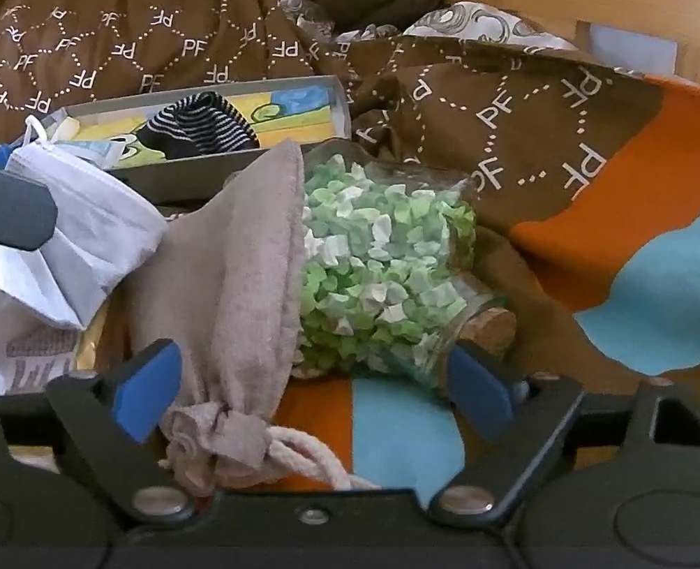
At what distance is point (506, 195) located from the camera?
1.096ft

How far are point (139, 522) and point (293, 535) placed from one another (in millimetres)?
18

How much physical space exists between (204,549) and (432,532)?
0.03 metres

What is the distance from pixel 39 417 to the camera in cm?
7.8

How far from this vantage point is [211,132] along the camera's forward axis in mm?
549

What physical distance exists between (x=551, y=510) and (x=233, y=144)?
0.54m

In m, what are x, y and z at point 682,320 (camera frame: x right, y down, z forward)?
(0.161, 0.019, 0.218)

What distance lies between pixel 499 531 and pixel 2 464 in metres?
0.07

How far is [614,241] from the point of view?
0.859ft

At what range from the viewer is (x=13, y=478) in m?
0.06

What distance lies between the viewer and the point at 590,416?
0.274ft

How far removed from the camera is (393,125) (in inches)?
20.72

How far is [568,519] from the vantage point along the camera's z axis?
54 mm

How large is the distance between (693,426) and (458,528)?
2.01 inches

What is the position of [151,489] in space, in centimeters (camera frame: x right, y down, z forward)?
(-2.5, 2.7, 6.1)

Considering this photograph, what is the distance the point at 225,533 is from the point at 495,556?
0.03m

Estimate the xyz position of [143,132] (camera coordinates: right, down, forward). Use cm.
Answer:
(-23.3, -17.0, 54.6)

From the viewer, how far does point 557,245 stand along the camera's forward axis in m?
0.28
